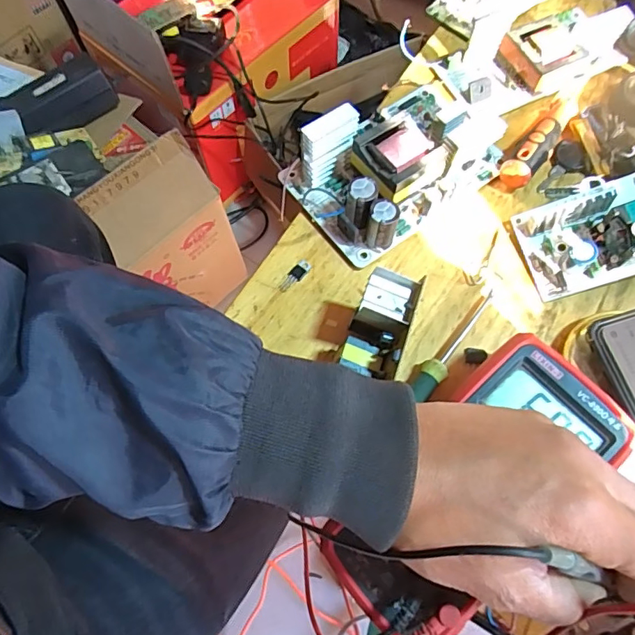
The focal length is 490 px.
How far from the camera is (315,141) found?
1.177 feet

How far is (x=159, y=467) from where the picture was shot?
0.192 metres

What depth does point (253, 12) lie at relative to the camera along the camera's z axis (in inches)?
35.62

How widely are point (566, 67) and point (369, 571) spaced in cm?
43.5

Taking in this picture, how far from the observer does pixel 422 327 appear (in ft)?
1.188

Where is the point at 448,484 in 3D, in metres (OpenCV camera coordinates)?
(0.052, 0.066, 0.194)

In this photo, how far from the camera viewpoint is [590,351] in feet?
1.110

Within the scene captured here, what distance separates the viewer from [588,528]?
0.181 metres

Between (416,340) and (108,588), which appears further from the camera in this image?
(108,588)

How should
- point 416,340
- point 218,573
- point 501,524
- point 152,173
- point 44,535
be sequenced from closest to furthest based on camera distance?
point 501,524, point 416,340, point 44,535, point 218,573, point 152,173

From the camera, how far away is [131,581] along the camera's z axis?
0.482 metres

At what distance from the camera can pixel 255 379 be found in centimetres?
20.6

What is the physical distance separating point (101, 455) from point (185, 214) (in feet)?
1.882

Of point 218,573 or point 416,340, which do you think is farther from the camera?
point 218,573

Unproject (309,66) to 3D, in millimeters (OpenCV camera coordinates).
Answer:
(-16, -489, 960)

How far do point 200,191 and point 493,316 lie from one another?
48.4 centimetres

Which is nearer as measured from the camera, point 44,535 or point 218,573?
point 44,535

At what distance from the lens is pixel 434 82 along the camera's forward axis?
0.448 meters

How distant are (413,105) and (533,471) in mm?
342

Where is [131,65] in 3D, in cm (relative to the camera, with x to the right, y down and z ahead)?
(-30.8, -41.7, 81.5)

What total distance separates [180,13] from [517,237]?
2.238 ft

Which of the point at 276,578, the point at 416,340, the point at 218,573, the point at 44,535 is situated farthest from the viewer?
the point at 276,578

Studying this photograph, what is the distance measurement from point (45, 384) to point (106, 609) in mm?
388
